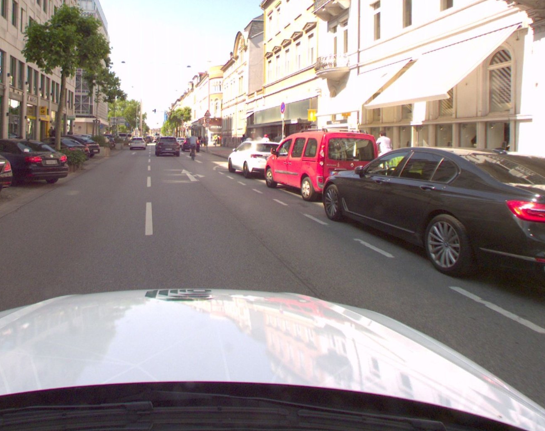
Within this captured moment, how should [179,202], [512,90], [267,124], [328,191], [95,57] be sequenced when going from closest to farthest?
[328,191] → [179,202] → [512,90] → [95,57] → [267,124]

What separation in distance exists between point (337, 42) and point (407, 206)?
21.0m

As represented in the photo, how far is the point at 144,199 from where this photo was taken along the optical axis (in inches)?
375

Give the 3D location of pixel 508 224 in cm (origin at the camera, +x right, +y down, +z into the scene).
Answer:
(219, 3, 472)

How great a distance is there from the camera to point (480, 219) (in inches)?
198

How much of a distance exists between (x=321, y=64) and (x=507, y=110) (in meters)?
11.3

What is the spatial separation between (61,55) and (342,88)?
52.6 ft

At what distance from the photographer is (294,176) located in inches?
451

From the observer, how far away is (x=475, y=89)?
15.7 m

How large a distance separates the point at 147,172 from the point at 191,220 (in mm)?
9840

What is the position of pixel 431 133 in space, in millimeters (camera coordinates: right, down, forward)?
(6101, -3362, 17944)

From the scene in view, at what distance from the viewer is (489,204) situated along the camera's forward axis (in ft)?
16.1

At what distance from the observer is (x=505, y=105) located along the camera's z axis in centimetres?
1536

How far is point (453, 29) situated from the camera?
632 inches

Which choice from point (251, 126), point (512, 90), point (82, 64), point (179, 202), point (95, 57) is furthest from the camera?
point (251, 126)

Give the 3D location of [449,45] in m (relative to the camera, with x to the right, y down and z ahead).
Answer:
(6.41, -6.33, 16.30)

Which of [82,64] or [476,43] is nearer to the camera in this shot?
[476,43]

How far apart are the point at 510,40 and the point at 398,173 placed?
10573mm

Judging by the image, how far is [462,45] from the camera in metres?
15.3

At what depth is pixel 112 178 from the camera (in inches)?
543

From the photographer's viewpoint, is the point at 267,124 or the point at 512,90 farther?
the point at 267,124

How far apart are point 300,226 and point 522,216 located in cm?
339

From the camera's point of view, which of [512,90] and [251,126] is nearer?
[512,90]
